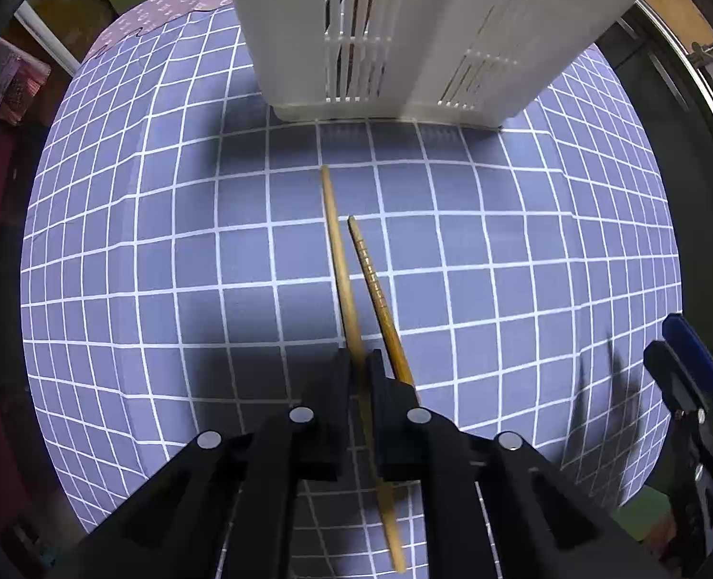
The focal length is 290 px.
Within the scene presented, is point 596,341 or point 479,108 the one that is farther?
point 596,341

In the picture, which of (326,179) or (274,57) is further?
(326,179)

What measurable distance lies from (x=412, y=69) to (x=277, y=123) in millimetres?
75

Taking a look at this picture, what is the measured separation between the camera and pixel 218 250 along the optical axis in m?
0.129

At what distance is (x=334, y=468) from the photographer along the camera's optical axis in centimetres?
6.6

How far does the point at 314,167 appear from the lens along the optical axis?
13.3 cm

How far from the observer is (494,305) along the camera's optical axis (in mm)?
136

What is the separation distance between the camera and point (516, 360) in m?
0.136

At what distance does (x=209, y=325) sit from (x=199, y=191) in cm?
6.8

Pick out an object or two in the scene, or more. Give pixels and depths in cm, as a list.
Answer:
- longer chopstick [340, 261]: 13.1 cm
- checked cloth [170, 261]: 12.7 cm

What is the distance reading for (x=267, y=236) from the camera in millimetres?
130

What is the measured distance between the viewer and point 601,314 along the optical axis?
0.466ft

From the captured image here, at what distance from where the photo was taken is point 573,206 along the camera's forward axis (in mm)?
143

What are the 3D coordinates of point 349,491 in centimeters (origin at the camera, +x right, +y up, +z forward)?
(-0.4, -10.5, 12.7)

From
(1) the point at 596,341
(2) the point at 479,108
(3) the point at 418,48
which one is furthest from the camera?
(1) the point at 596,341

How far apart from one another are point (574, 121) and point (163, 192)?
0.281 m

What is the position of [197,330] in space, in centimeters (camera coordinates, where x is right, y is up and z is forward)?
(-7.6, -2.0, 12.6)

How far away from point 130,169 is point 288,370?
0.494 feet
